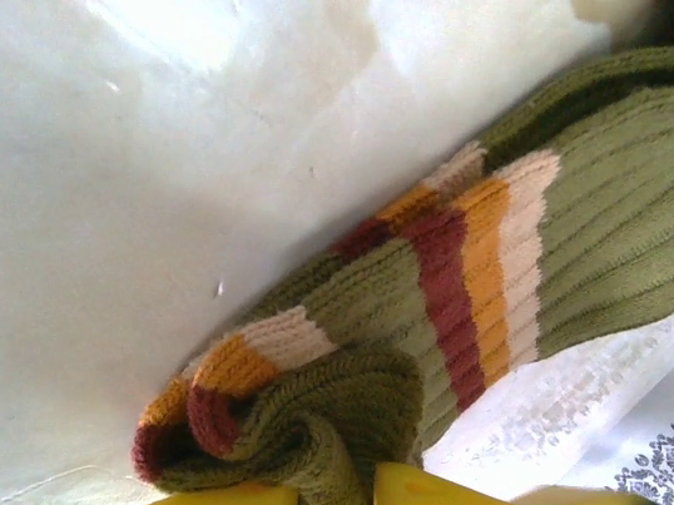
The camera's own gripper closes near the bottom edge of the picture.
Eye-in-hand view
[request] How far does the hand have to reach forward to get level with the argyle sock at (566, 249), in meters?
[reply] Around 0.032 meters
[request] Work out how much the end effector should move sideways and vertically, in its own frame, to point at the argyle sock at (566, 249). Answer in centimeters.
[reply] Right 5.0 centimeters, up 3.6 centimeters
